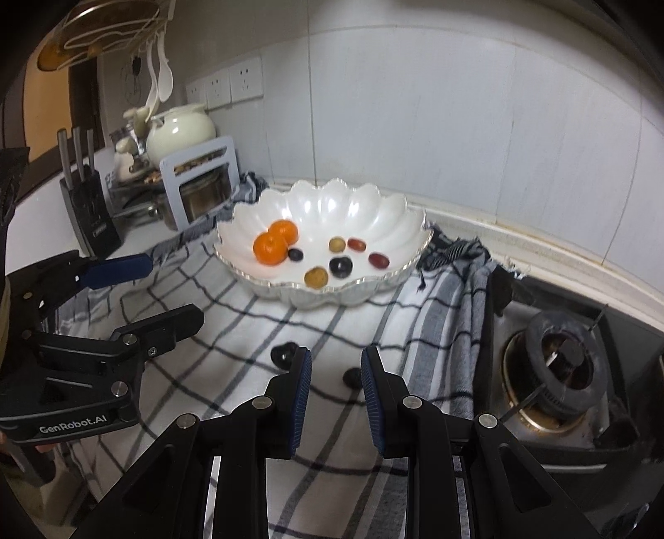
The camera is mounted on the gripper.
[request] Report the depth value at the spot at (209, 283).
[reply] 33.1 cm from the camera.
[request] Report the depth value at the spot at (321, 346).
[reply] 25.3 cm from the camera.
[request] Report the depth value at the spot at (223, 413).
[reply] 19.3 cm from the camera.
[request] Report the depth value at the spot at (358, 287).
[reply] 22.9 cm from the camera.
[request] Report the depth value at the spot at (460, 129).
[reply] 30.0 cm from the camera.
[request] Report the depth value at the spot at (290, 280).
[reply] 32.1 cm from the camera.
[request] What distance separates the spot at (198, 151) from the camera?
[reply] 38.2 cm or so.
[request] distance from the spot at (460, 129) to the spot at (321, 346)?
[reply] Close to 36.3 cm.
